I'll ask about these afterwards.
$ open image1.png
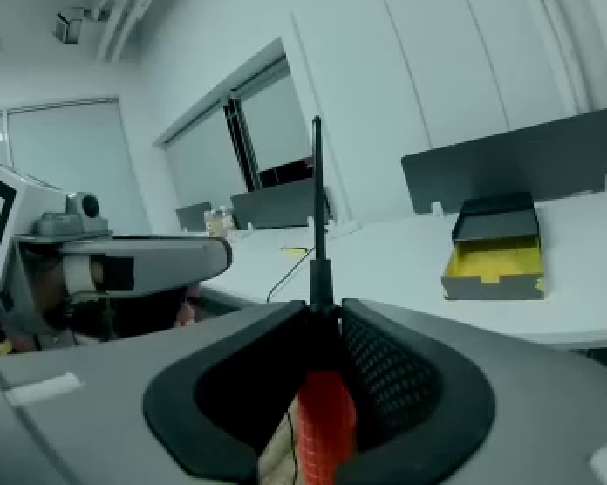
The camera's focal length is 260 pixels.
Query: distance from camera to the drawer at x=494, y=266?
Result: That's 1.7 ft.
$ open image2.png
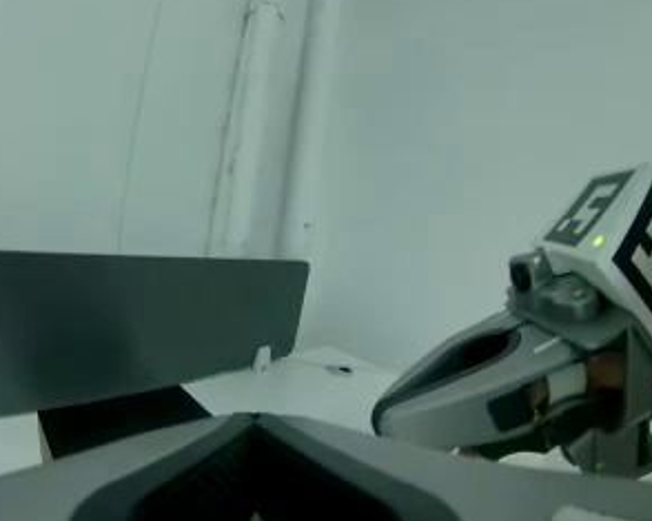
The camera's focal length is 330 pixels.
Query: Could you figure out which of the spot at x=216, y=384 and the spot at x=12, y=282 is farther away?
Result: The spot at x=216, y=384, by depth.
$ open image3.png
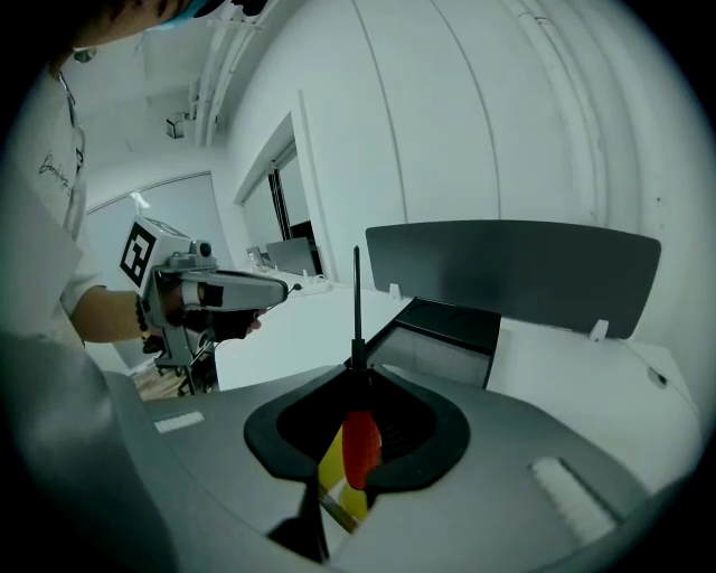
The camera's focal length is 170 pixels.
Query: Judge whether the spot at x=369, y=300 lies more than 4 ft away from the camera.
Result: No
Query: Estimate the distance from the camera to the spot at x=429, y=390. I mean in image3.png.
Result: About 0.2 ft.
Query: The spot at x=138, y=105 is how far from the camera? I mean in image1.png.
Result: Around 8.0 ft.
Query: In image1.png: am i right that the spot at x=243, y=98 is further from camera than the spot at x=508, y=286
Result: Yes
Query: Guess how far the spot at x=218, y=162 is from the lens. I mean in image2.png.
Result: 2.2 ft.
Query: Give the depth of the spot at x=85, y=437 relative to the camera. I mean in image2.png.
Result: About 0.9 ft.
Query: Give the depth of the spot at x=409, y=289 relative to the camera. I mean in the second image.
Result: I'd estimate 2.8 ft.
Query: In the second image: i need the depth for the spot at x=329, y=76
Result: Its depth is about 2.6 ft.
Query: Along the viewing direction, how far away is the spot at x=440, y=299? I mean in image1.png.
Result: Roughly 1.7 ft from the viewpoint.
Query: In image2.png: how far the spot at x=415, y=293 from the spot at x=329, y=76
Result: About 2.0 ft.
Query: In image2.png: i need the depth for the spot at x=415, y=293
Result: It's roughly 2.8 ft from the lens.
